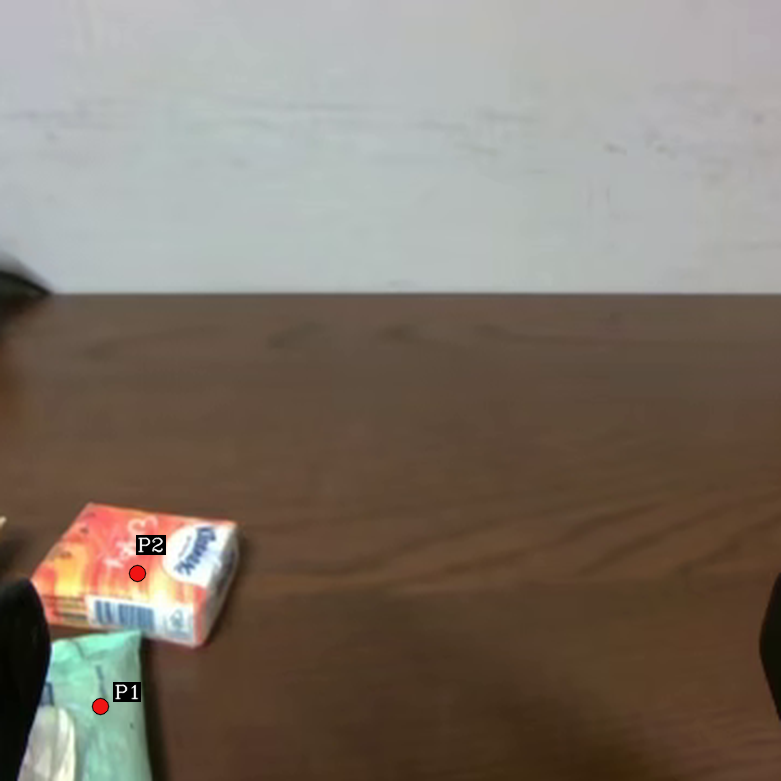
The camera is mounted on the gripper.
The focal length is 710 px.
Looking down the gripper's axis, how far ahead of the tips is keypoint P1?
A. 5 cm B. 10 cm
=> B
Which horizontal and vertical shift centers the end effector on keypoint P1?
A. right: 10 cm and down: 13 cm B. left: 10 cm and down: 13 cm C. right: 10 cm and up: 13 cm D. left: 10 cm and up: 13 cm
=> B
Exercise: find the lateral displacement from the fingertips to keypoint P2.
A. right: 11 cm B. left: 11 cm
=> B
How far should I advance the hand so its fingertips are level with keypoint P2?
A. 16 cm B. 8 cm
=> A
